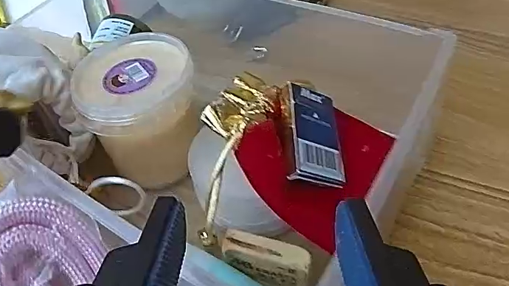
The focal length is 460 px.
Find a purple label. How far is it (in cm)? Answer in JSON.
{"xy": [130, 77], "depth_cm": 22.9}
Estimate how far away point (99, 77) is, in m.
0.230
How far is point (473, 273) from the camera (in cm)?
19.5
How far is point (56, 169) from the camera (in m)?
0.223
